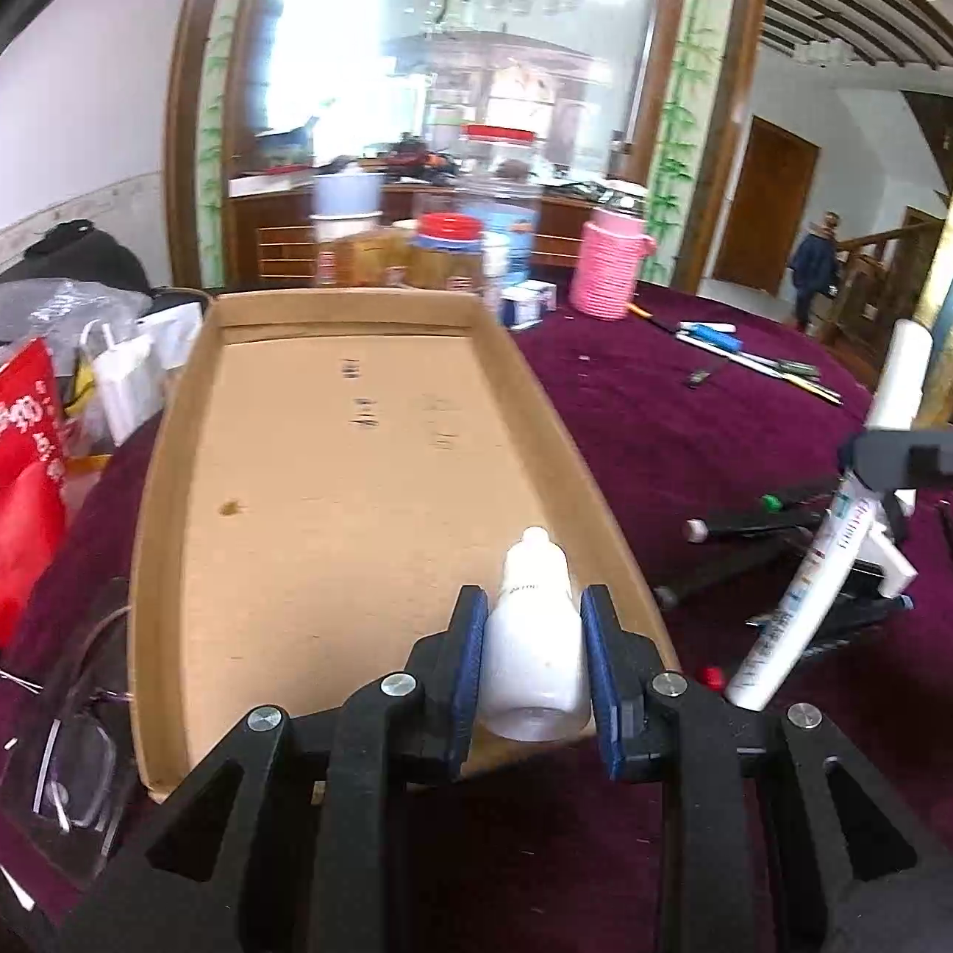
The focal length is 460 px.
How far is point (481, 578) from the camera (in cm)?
20.6
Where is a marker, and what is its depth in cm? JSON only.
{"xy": [827, 542], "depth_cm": 12.1}
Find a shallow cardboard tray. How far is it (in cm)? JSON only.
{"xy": [320, 512], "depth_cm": 20.3}
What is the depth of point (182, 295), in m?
0.911
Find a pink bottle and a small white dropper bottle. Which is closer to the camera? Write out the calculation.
Pink bottle: pixel (610, 270), depth ~ 51.9 cm
Small white dropper bottle: pixel (533, 645), depth ~ 9.8 cm
Compare the depths: 9.8 < 51.9
Answer: small white dropper bottle
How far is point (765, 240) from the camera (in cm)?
391.3
